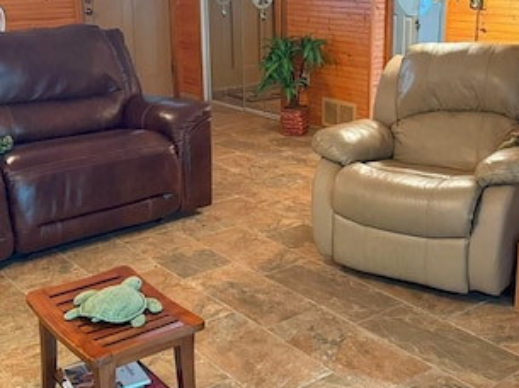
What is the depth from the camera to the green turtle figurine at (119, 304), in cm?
205.7
